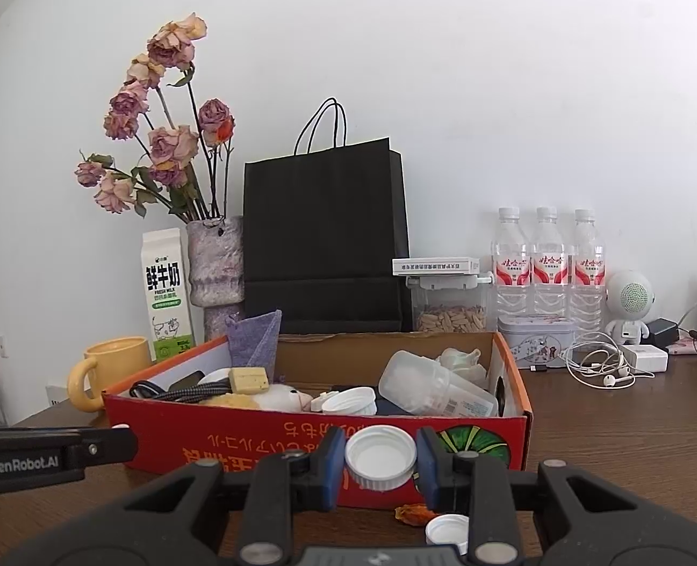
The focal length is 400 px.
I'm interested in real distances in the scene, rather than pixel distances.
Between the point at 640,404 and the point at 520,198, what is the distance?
0.383 meters

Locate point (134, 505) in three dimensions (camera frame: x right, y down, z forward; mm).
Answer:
(-46, 44, 65)

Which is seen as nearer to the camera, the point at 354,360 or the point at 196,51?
the point at 354,360

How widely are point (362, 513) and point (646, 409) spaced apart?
0.317 metres

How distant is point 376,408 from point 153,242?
51.7 cm

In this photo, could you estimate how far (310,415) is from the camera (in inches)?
8.94

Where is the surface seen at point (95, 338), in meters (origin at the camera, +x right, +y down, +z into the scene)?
(-0.691, 0.123, 0.925)

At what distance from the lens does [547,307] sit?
556 millimetres

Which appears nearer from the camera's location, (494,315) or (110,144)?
(494,315)

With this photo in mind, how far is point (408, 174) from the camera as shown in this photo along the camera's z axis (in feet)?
2.150

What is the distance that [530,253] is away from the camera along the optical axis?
1.880 feet

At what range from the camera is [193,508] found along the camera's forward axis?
2.47 inches

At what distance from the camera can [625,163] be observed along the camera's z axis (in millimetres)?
541

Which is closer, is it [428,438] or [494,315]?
[428,438]

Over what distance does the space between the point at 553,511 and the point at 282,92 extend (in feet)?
2.602

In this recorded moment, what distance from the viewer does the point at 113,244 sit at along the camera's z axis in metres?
0.873

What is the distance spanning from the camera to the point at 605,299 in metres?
0.538

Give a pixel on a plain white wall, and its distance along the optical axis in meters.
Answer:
[488, 89], 0.603 meters
